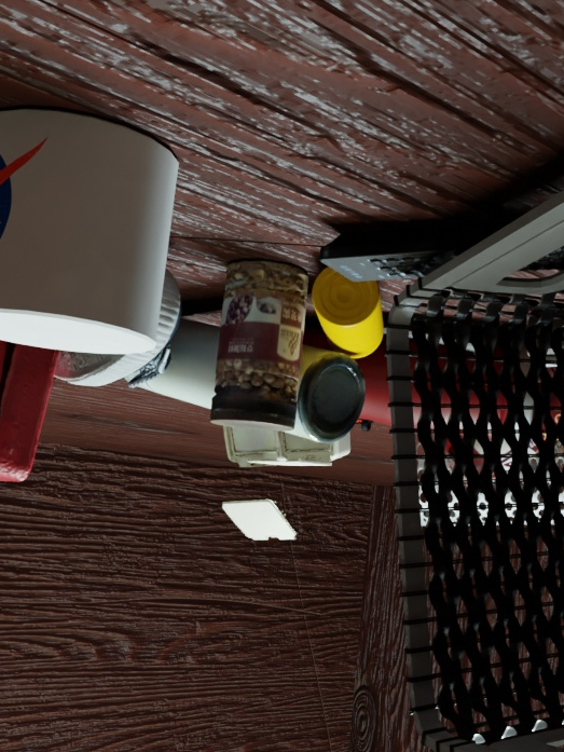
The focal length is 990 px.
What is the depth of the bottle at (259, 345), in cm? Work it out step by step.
Opposite edges: (270, 260), (252, 424)
Physical size across the view ≈ 10.9 cm
Size in pixels = √((270 - 252)² + (424 - 260)²) = 165 px
Depth = focal length · physical size / size in pixels = 990 · 10.9 / 165 = 65.4 cm
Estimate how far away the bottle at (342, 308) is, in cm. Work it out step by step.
Opposite edges: (324, 268), (363, 357)
Physical size across the view ≈ 6.8 cm
Size in pixels = √((363 - 324)² + (357 - 268)²) = 97 px
Depth = focal length · physical size / size in pixels = 990 · 6.8 / 97 = 69.4 cm
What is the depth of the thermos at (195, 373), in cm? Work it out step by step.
Opposite edges: (161, 352), (362, 411)
Physical size across the view ≈ 16.2 cm
Size in pixels = √((362 - 161)² + (411 - 352)²) = 209 px
Depth = focal length · physical size / size in pixels = 990 · 16.2 / 209 = 76.7 cm
